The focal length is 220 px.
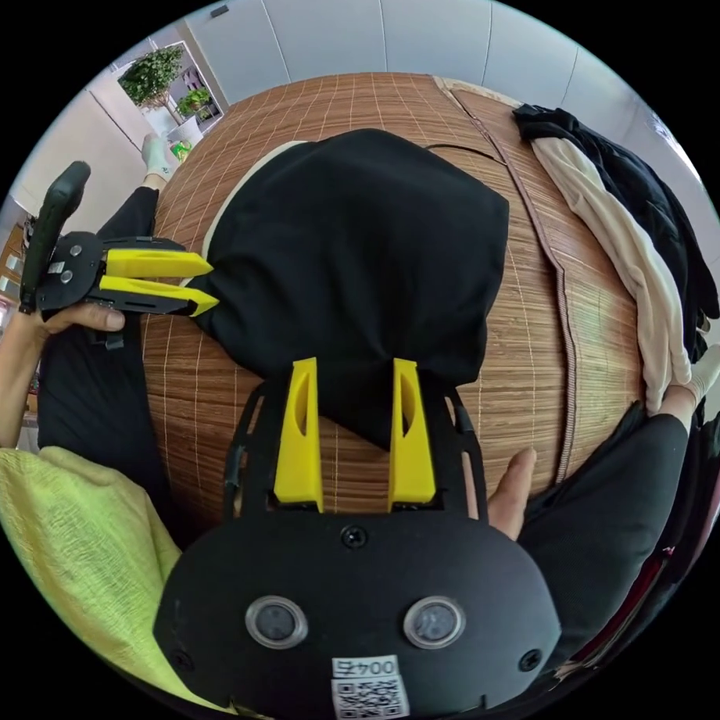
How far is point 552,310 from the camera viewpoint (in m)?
0.203

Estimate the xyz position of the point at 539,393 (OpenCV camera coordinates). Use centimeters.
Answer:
(19.6, 3.4, 18.9)

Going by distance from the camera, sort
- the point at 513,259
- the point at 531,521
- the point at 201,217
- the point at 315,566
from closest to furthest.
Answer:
the point at 315,566
the point at 531,521
the point at 513,259
the point at 201,217

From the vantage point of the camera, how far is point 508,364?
0.199m

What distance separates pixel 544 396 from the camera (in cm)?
18.8

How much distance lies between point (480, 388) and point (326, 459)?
17.1cm

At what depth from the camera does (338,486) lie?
0.198m

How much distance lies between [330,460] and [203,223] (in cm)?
41.7

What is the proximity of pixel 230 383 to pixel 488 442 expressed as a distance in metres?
0.288

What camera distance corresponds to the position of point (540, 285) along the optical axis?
20.9cm

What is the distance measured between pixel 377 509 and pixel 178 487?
11.34 inches

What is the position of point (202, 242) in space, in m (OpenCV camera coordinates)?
(-0.248, -0.189, 0.265)

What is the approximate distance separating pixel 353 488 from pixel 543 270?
34.9 cm

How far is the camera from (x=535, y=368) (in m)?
0.194

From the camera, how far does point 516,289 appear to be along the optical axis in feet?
0.695

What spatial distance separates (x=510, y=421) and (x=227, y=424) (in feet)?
1.025

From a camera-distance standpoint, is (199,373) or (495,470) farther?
(199,373)

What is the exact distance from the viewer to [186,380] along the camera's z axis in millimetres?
235

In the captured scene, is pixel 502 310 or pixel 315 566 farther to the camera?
pixel 502 310

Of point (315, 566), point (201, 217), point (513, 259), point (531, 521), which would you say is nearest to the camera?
point (315, 566)

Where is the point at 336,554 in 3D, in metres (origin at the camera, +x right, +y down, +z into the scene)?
(-0.006, 0.046, 0.039)

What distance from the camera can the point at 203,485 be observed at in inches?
8.36

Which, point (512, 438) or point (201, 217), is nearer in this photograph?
point (512, 438)
